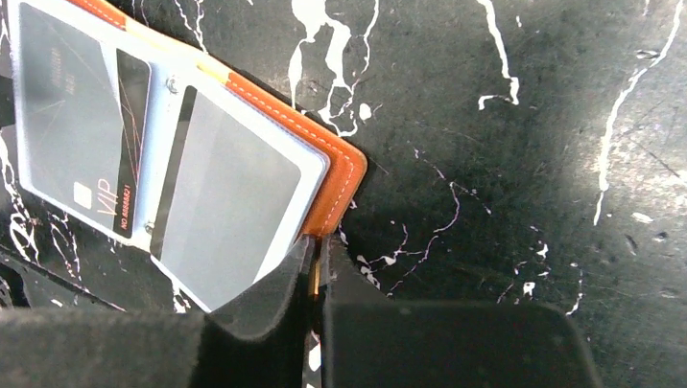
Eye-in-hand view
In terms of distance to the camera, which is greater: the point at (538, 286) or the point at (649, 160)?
Out of the point at (538, 286) and the point at (649, 160), the one further from the camera is the point at (538, 286).
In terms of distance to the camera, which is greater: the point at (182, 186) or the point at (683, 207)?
Out of the point at (182, 186) and the point at (683, 207), the one further from the camera is the point at (182, 186).
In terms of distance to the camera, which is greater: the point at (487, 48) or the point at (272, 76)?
Out of the point at (487, 48) and the point at (272, 76), the one further from the camera is the point at (272, 76).
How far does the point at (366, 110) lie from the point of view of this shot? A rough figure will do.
The camera depth at the point at (366, 110) is 0.13 metres.
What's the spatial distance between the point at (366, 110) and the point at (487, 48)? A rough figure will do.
In the real scene, the point at (366, 110) and the point at (487, 48) are separated by 0.04 metres, point to point.
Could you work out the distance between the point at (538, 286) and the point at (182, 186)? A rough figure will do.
A straight line from the point at (538, 286) to the point at (182, 186) would be 0.13 metres long.
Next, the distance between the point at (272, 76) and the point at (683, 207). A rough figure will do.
From the point at (272, 76) to the point at (683, 207) it is 0.12 metres.
